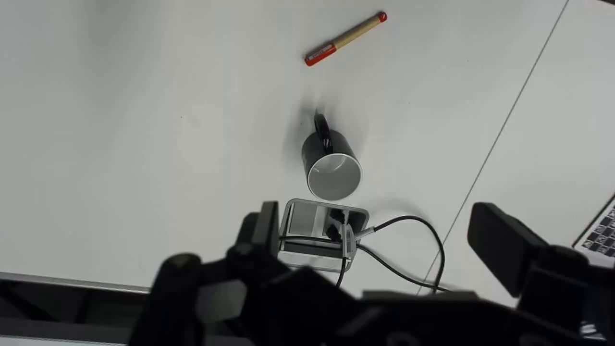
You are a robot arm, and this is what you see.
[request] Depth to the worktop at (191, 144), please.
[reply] About 57.1 centimetres
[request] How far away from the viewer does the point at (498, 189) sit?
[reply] About 66.0 centimetres
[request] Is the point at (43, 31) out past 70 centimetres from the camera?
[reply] No
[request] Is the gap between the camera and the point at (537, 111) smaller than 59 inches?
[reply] Yes
